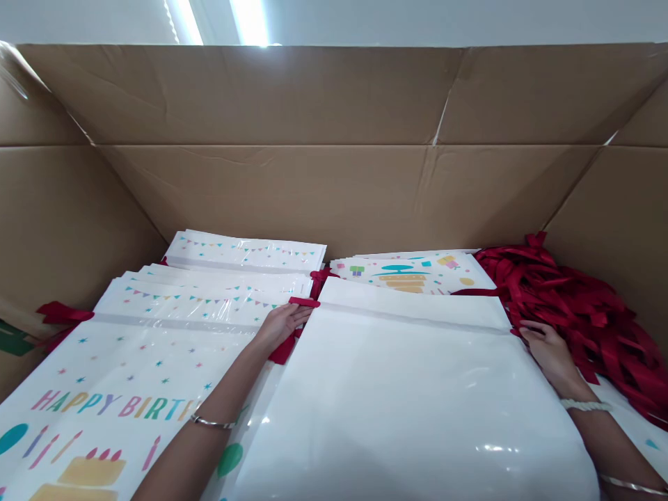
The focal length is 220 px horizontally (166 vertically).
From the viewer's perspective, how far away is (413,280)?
1.928ft

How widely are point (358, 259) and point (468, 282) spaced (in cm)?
31.2

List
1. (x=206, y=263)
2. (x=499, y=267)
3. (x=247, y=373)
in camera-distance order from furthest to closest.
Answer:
(x=206, y=263)
(x=499, y=267)
(x=247, y=373)

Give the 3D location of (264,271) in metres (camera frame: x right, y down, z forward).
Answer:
(-0.171, 0.070, 0.560)

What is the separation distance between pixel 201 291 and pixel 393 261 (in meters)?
0.517

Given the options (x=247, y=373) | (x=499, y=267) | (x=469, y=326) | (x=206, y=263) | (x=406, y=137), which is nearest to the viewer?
(x=247, y=373)

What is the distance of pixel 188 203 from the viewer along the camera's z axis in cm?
59.0

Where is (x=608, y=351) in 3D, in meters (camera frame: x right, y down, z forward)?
(0.478, 0.233, 0.343)

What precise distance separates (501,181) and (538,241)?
280mm

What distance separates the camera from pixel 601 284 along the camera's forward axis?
1.350 feet

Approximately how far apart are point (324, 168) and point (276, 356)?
0.534 metres

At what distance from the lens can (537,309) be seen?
0.435m

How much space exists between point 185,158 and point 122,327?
48.1cm

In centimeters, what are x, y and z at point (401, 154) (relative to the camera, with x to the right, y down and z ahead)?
(15.1, -28.3, 48.0)

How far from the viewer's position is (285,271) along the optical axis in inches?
21.95

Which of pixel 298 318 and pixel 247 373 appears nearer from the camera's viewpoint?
pixel 247 373

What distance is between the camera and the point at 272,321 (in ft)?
1.329

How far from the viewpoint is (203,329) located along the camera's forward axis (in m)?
0.458

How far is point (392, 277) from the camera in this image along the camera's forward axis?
604 millimetres

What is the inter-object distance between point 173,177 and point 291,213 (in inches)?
11.00

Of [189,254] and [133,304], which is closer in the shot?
[133,304]

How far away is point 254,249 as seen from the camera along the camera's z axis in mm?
610
